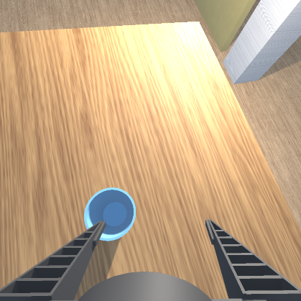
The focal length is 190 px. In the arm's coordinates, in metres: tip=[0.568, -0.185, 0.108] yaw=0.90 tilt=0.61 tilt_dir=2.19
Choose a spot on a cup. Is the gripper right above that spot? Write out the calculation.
Cup: at (110, 212)
Going straight down, the gripper lands at: (140, 219)
Error right in the picture ≈ -0.054 m
Error up in the picture ≈ 0.012 m
Picture right, in the arm's axes = (cos(yaw), sin(yaw)) = (cos(0.90), sin(0.90)) = (0.622, 0.783)
Picture up, in the arm's axes = (-sin(yaw), cos(yaw)) = (-0.783, 0.622)
Move = error right × picture right + error up × picture up = -0.054 × (0.622, 0.783) + 0.012 × (-0.783, 0.622) = (-0.043, -0.035) m
Goal = tip + move = (0.568, -0.185) + (-0.043, -0.035) = (0.525, -0.220) m
Distance to move = √((-0.043)² + (-0.035)²) = 0.055 m
Lined up (within 0.02 m)? 0.055 ≥ 0.02, so no
